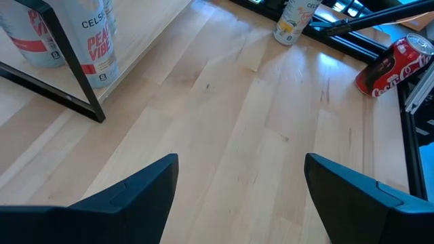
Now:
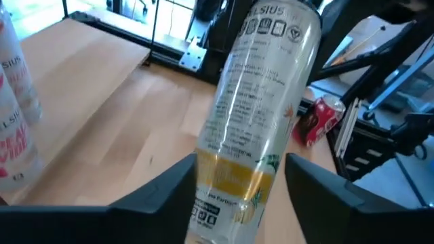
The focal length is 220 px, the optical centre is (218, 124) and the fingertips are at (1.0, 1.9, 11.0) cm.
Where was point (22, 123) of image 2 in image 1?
[106, 24]
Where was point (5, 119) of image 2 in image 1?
[95, 15]
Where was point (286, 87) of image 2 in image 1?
out of view
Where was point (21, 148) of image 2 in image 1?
[105, 49]
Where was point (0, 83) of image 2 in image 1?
out of view
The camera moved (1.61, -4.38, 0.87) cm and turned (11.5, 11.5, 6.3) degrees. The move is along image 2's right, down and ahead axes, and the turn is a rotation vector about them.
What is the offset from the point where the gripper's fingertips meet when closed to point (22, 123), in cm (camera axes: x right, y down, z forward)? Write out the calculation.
In image 1: (106, 24)
Lens distortion: small
Corrected for the turn = (106, 24) rotated by (-11.5, -11.5, -6.3) degrees = (44, 80)
Disparity in y = 80 - 123 = -43 px
Pixels from centre = 80 - 124 = -44 px
Depth = (focal length * move down - pixels from centre * move ahead) / disparity = (220 * (-4.38) - (-44) * 0.87) / (-43) = (-963.6 - (-38.28)) / (-43) = -925.32 / (-43) = 21.5 cm
Right of the camera ≈ -19.5 cm
Down from the camera ≈ -0.1 cm
Offset = (right, down, depth) - fingertips = (-19.5, -0.1, 21.5) - (1.0, 1.9, 11.0) = (-20.5, -2.0, 10.5) cm
Between the fingers? no
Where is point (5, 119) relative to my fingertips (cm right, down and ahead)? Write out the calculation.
In image 1: (95, 15)
Lens distortion: small
Corrected for the turn = (95, 15) rotated by (-11.5, -11.5, -6.3) degrees = (31, 71)
Disparity in y = 71 - 119 = -48 px
Pixels from centre = 71 - 124 = -53 px
Depth = (focal length * move down - pixels from centre * move ahead) / disparity = (220 * (-4.38) - (-53) * 0.87) / (-48) = (-963.6 - (-46.11)) / (-48) = -917.49 / (-48) = 19.1 cm
Right of the camera ≈ -18.8 cm
Down from the camera ≈ -0.4 cm
Offset = (right, down, depth) - fingertips = (-18.8, -0.4, 19.1) - (1.0, 1.9, 11.0) = (-19.8, -2.3, 8.1) cm
Between the fingers? no
